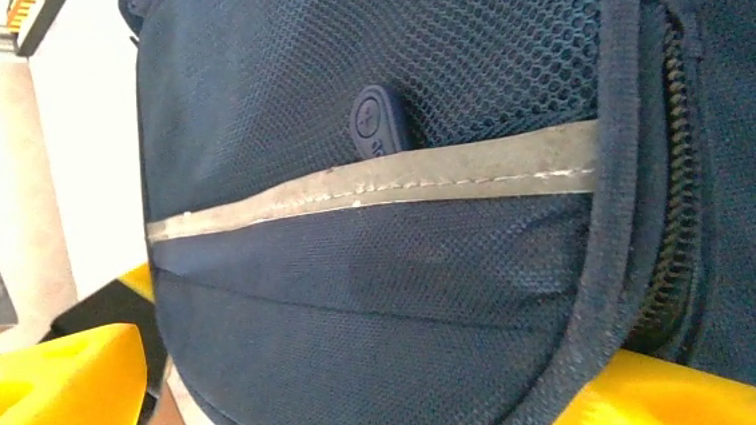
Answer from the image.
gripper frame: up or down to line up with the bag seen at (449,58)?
up
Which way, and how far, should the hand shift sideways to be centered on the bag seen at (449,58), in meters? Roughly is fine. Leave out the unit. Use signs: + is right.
0.02
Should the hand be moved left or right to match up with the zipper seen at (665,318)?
right
